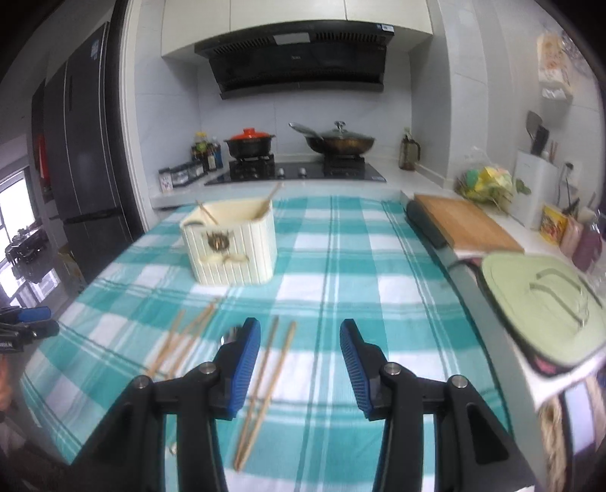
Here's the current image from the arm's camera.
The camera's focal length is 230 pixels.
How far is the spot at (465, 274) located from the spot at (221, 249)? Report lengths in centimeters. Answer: 41.6 cm
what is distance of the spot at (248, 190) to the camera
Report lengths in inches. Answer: 31.3 in
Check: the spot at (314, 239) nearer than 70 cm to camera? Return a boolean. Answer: true
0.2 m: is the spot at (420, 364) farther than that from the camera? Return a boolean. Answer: true
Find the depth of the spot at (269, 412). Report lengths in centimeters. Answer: 22.0 cm
